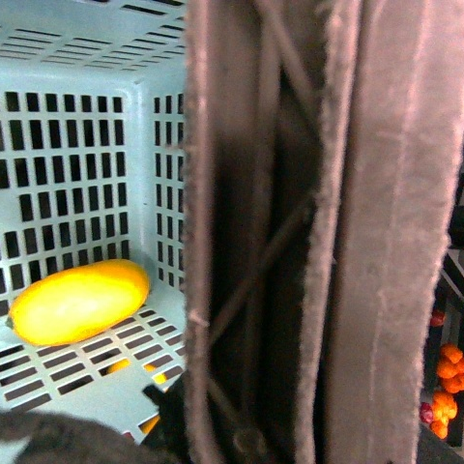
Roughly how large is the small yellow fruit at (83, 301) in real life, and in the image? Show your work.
True size ≈ 10.6 cm
Opposite edges: (13, 325), (148, 280)
Size in the image = sqrt((148 - 13)^2 + (325 - 280)^2) = 142 px
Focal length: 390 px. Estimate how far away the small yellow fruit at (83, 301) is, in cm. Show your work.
Depth = focal length * true size / size in the image = 390 * 10.6 / 142 = 29.1 cm
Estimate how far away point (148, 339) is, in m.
0.309
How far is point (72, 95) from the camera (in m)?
0.288
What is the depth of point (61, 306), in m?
0.283
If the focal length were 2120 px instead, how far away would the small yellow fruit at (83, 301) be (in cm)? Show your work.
Depth = focal length * true size / size in the image = 2120 * 10.6 / 142 = 158.3 cm
